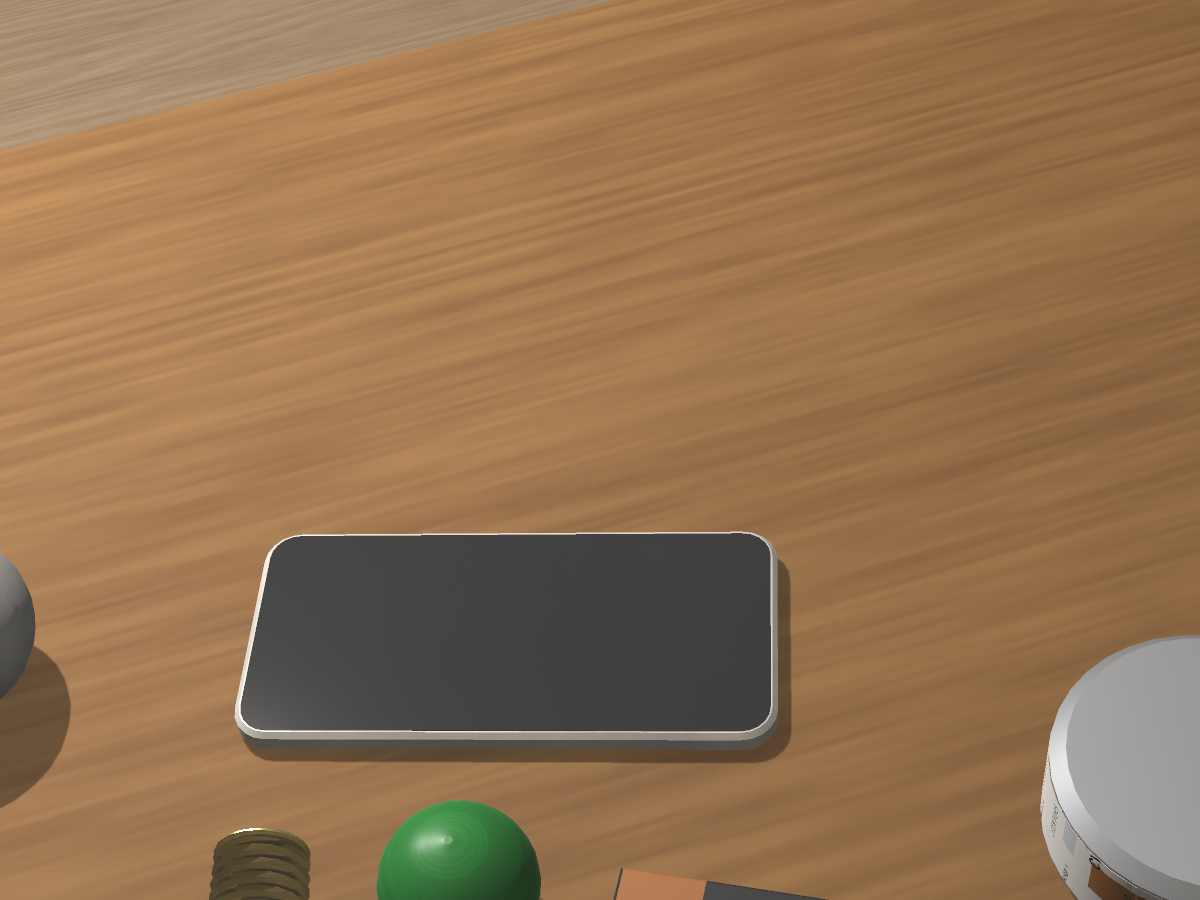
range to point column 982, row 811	57.3 centimeters
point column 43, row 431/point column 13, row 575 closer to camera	Point column 13, row 575
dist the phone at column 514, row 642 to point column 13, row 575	14.6 centimeters
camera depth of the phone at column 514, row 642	61.4 centimeters
